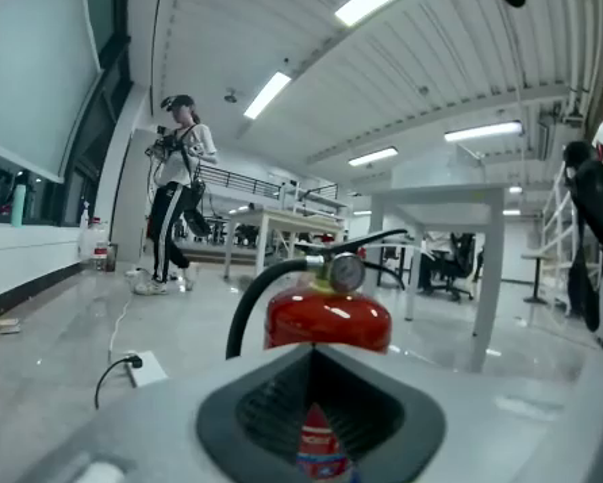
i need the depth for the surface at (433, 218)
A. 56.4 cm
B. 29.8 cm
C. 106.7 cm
C

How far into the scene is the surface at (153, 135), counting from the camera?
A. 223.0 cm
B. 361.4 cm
A

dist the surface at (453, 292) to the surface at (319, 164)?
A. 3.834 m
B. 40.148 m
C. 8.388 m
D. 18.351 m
A

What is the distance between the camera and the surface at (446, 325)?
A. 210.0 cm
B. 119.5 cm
B

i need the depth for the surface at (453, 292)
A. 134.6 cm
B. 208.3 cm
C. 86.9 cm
B

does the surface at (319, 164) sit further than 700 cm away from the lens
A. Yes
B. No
B

